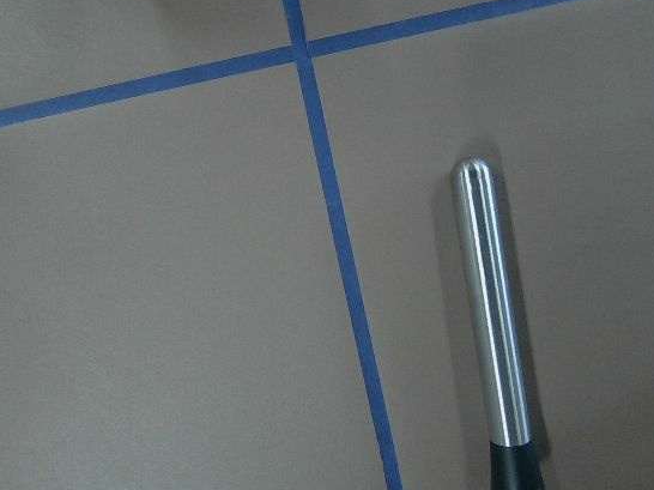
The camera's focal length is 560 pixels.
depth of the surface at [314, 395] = 35.8 centimetres
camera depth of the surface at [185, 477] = 36.4 centimetres
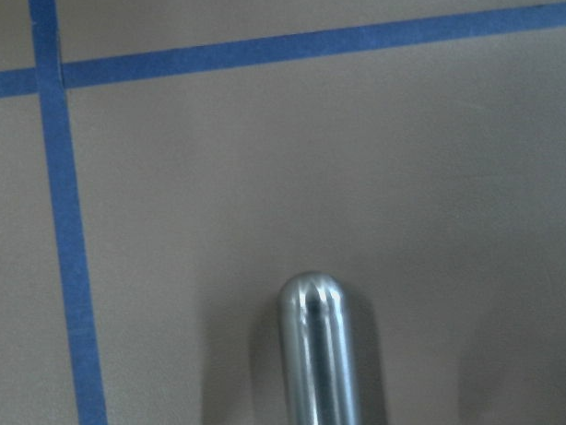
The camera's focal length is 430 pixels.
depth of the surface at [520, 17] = 16.5 centimetres
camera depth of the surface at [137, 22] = 16.0 centimetres
